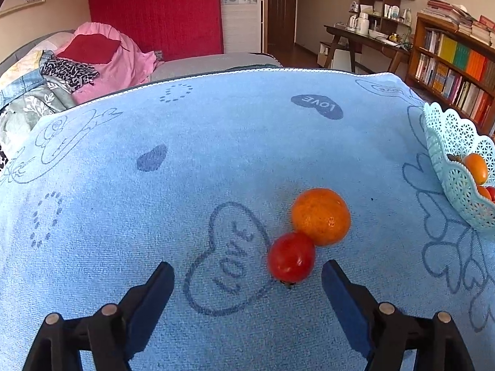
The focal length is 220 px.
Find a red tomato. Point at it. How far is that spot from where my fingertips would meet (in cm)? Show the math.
Where the fingertips would meet: pixel (247, 262), depth ≈ 13.1 cm
Red tomato: pixel (291, 257), depth ≈ 11.7 cm
Ahead = object depth - fingertip depth = 11.7 - 13.1 = -1.4 cm
Right of the fingertips ≈ 2.4 cm
Down from the fingertips ≈ -0.6 cm
Straight-line distance = √(ahead² + right² + down²) = √((-1.4)² + 2.4² + (-0.6)²) = 2.8 cm
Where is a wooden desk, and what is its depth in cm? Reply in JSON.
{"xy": [365, 42], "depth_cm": 126.9}
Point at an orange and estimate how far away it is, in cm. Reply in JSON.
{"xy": [321, 216], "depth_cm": 12.4}
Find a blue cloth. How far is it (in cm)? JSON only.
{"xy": [213, 138], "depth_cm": 21.3}
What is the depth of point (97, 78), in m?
0.836
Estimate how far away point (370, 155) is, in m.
0.200
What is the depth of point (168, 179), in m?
0.179
